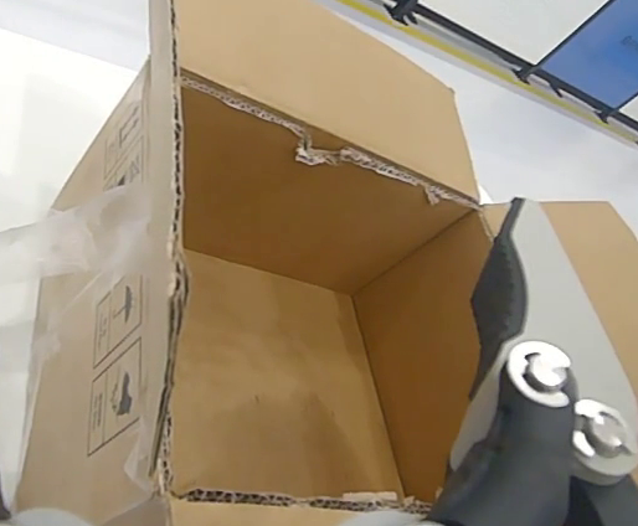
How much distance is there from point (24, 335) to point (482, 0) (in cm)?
370.5

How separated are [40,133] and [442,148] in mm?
329

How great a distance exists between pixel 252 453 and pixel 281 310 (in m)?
0.127

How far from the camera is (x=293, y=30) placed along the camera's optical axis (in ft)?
1.370

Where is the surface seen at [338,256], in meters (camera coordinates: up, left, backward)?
(0.007, -0.016, -0.524)

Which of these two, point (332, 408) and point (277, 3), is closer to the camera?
point (277, 3)

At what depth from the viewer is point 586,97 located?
191.76 inches

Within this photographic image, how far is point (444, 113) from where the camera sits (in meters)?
0.528

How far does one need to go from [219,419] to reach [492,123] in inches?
126.77

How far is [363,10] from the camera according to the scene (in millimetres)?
3001

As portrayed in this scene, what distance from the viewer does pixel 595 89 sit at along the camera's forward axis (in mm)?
4805

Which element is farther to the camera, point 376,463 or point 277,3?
point 376,463

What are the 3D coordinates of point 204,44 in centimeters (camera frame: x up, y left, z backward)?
(13.4, 6.8, -34.6)

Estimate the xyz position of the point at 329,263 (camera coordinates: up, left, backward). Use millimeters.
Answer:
(0, -9, -528)

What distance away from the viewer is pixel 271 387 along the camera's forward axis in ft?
1.511

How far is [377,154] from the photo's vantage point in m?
0.433

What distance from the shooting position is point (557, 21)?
390.5 cm

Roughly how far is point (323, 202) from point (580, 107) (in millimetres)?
5061

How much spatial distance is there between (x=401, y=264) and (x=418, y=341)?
0.219 ft

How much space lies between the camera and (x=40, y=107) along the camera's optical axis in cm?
45.9
